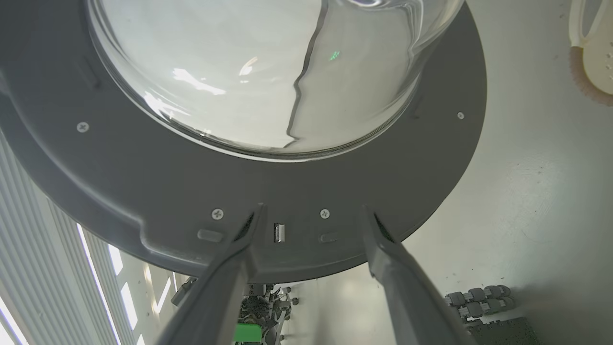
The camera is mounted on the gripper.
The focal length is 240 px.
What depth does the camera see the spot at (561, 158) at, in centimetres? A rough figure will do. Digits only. 41
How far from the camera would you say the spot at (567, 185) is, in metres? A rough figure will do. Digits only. 0.40
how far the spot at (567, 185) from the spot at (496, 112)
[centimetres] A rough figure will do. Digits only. 24
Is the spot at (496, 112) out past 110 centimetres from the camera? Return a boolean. False
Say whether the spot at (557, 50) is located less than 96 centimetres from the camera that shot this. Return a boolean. True
